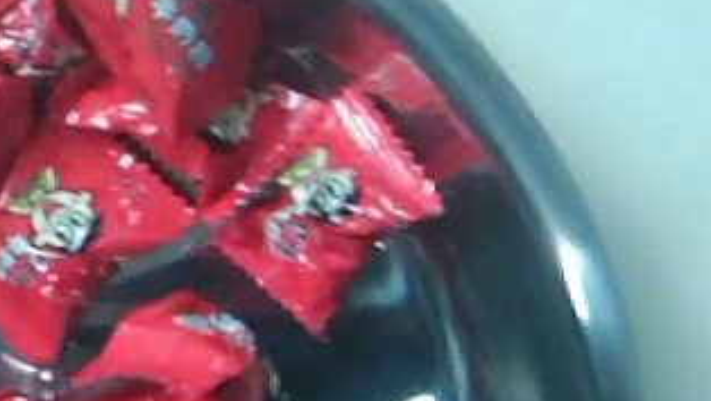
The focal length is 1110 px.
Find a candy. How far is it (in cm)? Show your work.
Pixel: (80, 207)
Opposite edges: (8, 182), (105, 280)
Size in the image = sqrt((105 - 8)^2 + (280 - 182)^2) = 138 px
Actual size: about 2.5 cm
Distance from the camera = focal length * actual size / size in the image = 1110 * 2.5 / 138 = 20.1 cm
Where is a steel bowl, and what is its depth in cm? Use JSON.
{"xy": [467, 399], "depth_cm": 20.5}
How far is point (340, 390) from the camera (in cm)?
20.9
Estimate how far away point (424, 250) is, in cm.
20.3
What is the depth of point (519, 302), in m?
0.182
